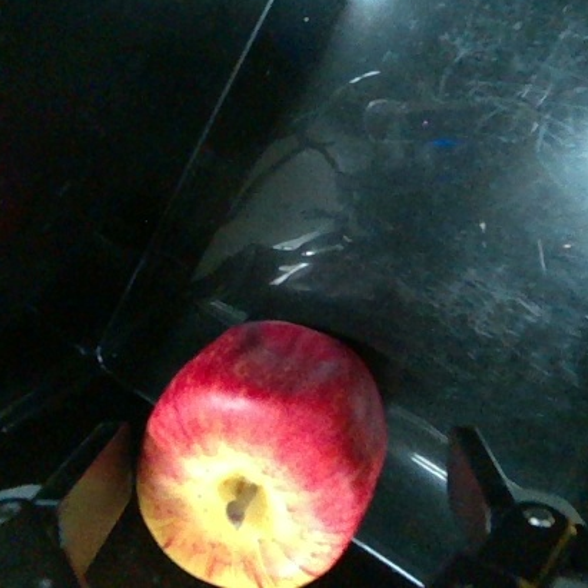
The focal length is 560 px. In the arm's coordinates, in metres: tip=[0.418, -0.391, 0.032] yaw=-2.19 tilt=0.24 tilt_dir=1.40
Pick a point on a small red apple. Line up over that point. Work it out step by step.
Small red apple: pixel (262, 452)
Where the gripper would land: (288, 460)
Offset right in the image ≈ 0.002 m
Offset up in the image ≈ 0.018 m
Image right, in the arm's axes = (cos(yaw), sin(yaw)) = (cos(-2.19), sin(-2.19)) = (-0.580, -0.814)
Image up, in the arm's axes = (-sin(yaw), cos(yaw)) = (0.814, -0.580)
Move = offset right · image right + offset up · image up = 0.002 · (-0.580, -0.814) + 0.018 · (0.814, -0.580) = (0.013, -0.012) m
New position = tip + move = (0.418, -0.391) + (0.013, -0.012) = (0.431, -0.403) m
Distance to move = √(0.013² + (-0.012)²) = 0.018 m
Lined up before the move (within 0.02 m)? 0.018 < 0.02, so yes
